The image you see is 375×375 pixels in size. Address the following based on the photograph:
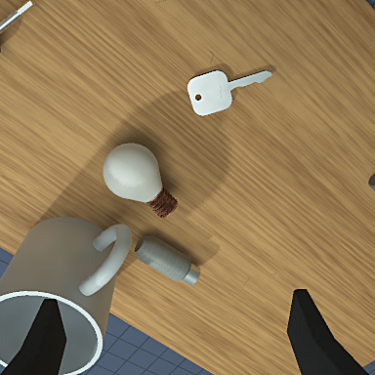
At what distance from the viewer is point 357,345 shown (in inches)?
14.26

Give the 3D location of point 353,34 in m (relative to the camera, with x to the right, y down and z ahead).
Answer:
(0.097, -0.090, 0.235)

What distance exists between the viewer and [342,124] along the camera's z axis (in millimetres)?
261

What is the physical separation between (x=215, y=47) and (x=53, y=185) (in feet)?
0.481

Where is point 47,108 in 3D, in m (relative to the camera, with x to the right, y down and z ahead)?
(-0.092, -0.051, 0.251)

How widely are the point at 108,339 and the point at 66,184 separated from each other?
0.163 meters

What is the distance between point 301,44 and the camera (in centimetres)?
23.7

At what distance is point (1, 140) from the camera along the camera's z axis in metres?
0.261

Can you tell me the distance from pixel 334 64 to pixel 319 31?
2.3 centimetres

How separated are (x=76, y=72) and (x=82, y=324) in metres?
0.183

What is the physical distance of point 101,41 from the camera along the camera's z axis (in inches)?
9.16

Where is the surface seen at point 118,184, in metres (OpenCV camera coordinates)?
(-0.042, -0.002, 0.239)

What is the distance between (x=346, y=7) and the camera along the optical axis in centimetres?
22.8

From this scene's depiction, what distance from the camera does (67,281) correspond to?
0.772 ft

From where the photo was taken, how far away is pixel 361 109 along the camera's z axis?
257 mm

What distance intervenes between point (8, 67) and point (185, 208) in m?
0.151

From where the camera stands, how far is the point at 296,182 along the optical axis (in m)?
0.281
